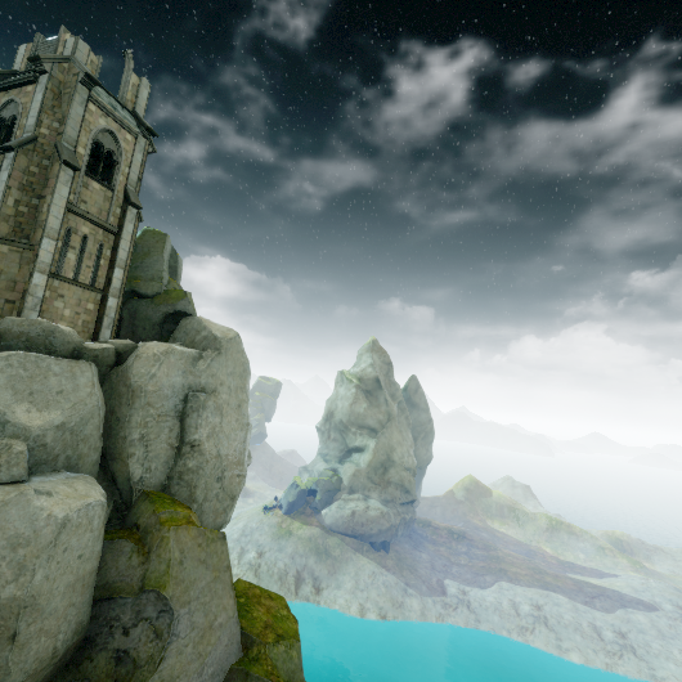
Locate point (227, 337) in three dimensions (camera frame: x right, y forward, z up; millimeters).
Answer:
(-6599, 23293, 219)

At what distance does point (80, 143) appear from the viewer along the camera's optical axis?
1943 centimetres

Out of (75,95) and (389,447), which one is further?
(389,447)

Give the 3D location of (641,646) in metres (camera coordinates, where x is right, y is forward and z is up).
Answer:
(29.93, 45.49, -30.50)

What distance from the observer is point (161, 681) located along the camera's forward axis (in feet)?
46.7

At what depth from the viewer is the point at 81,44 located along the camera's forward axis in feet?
65.0

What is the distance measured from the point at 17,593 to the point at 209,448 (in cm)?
961

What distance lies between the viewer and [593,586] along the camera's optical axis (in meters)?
55.1

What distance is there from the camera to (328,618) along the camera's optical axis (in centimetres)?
4521

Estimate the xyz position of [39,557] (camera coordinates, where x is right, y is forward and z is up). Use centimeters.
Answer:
(-889, 1196, -634)

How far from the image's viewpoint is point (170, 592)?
49.5 feet

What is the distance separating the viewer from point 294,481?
5831 centimetres

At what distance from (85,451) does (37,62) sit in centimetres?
1839

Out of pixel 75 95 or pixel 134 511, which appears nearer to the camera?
pixel 134 511

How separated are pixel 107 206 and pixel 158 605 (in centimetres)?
1897

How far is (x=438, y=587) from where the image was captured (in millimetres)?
51039

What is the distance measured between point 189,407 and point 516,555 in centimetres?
6061

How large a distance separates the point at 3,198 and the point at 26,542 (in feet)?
47.3

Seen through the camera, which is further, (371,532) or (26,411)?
(371,532)

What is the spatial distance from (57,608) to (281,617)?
10.0m

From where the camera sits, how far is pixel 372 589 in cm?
4872

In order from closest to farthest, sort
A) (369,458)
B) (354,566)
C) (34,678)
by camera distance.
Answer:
(34,678), (354,566), (369,458)

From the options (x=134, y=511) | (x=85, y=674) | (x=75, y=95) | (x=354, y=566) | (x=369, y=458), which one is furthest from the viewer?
(x=369, y=458)
